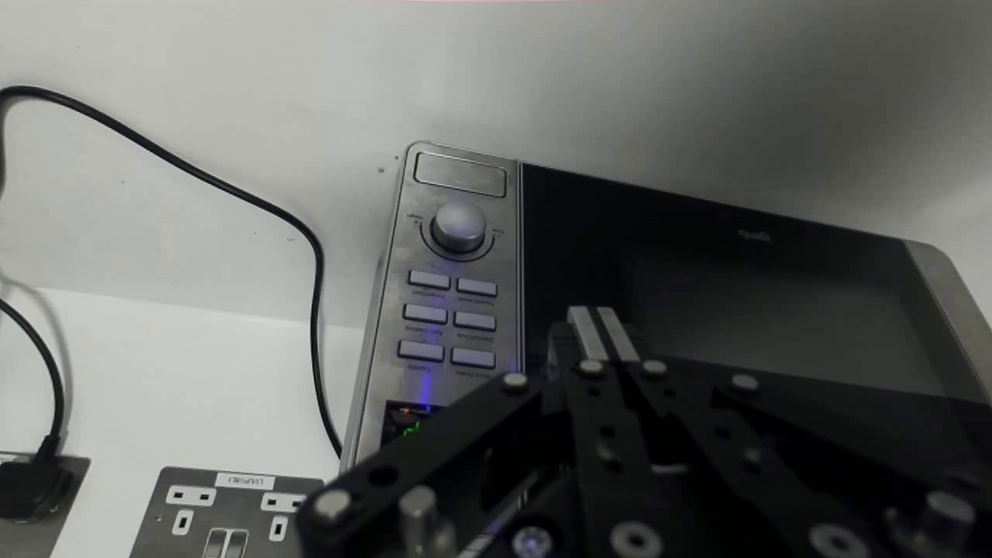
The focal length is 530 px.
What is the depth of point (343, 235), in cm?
46.0
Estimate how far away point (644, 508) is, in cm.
7.6
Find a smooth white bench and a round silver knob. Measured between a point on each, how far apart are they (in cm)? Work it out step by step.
Smooth white bench: pixel (156, 225), depth ≈ 45.6 cm
Round silver knob: pixel (459, 227), depth ≈ 30.5 cm
Gap across the image ≈ 27.0 cm
Depth gap = 45.6 - 30.5 = 15.1 cm
Distance = √(gap across the image² + depth gap²) = √(27.0² + 15.1²) = 30.9 cm
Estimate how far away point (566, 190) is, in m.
0.360
